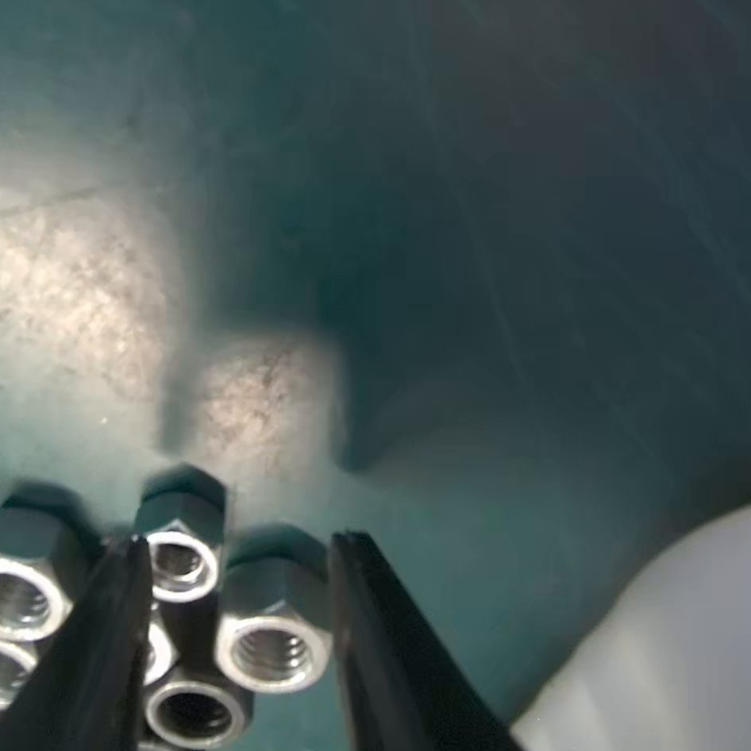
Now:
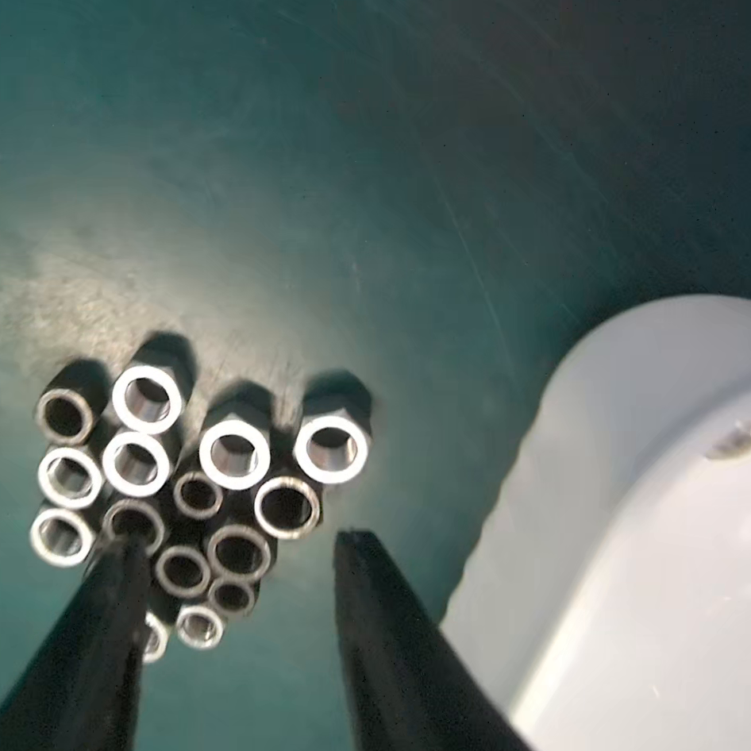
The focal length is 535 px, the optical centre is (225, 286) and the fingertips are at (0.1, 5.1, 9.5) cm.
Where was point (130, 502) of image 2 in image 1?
out of view
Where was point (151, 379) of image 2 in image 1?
[14, 574]
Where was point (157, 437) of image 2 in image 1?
[26, 646]
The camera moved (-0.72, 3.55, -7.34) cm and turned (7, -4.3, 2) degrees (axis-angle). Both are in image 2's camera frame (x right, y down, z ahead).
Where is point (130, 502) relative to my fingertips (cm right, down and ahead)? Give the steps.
In image 1: out of view, so can't triangulate
Depth by eye ≈ 18.2 cm
Right of the camera ≈ -3.2 cm
Down from the camera ≈ 6.9 cm
Offset = (right, down, depth) - fingertips = (-3.2, 6.9, 18.2) - (0.1, 5.1, 9.5) = (-3.3, 1.8, 8.7) cm
Would closing now pinch that exact spot? no
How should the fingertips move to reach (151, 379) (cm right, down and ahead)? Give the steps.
In image 1: (14, 574)
Lens distortion: small
Corrected for the turn = (14, 574) rotated by (-7, 4.3, -2) degrees = (57, 662)
Parallax in y = 662 - 379 = 283 px
Pixels from centre = 662 - 286 = 376 px
Depth = (focal length * move down - pixels from centre * move ahead) / parallax = (535 * 3.55 - 376 * (-7.34)) / 283 = (1899.25 - (-2759.84)) / 283 = 4659.09 / 283 = 16.5 cm
Right of the camera ≈ -2.3 cm
Down from the camera ≈ 2.7 cm
Offset = (right, down, depth) - fingertips = (-2.3, 2.7, 16.5) - (0.1, 5.1, 9.5) = (-2.4, -2.4, 7.0) cm
Would closing now pinch that exact spot? no
